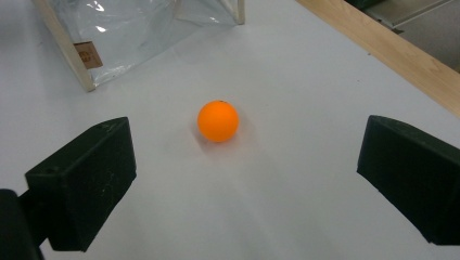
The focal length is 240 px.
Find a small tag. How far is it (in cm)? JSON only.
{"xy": [88, 54], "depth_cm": 24.5}
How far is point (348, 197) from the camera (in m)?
0.21
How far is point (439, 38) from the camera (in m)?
1.43
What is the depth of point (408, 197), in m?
0.07
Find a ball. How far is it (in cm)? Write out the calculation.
Position in the image: (217, 120)
Opposite edges: (196, 121), (239, 121)
Span in the image = 239 - 196 = 43 px
Physical span ≈ 4.0 cm
Distance from the camera = focal length * physical span / span in the image = 240 * 4.0 / 43 = 22.3 cm
